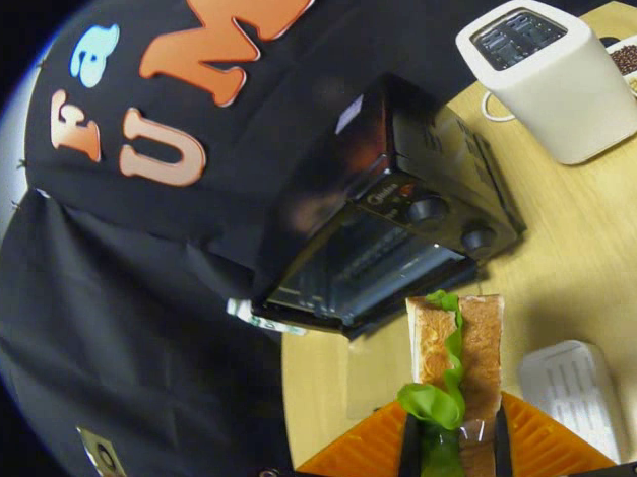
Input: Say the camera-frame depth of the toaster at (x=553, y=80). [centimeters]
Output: 18.7 centimeters.
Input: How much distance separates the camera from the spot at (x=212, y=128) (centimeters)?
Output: 75.6 centimeters.
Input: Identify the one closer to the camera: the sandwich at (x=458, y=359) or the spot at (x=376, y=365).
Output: The sandwich at (x=458, y=359).
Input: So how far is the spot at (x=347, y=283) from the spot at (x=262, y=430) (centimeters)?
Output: 74.8 centimeters.
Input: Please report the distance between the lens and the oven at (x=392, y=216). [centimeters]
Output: 27.4 centimeters.
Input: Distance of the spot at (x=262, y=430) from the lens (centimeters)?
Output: 88.1 centimeters.
